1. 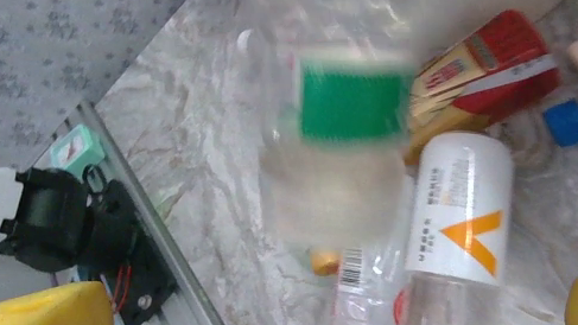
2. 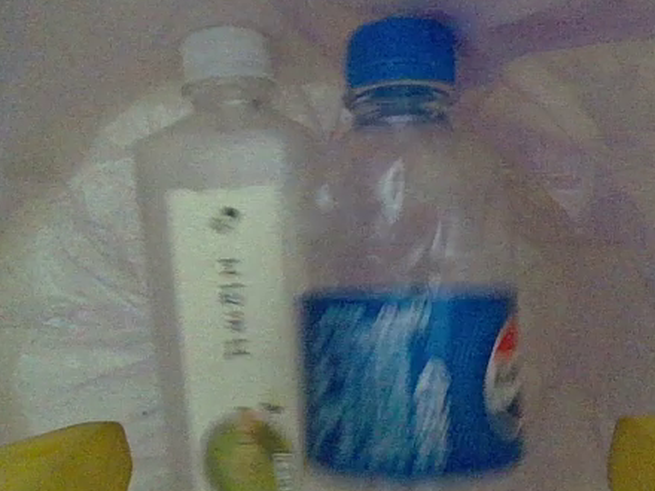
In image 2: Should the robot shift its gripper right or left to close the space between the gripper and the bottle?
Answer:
Left.
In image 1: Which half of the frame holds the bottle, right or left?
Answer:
Right.
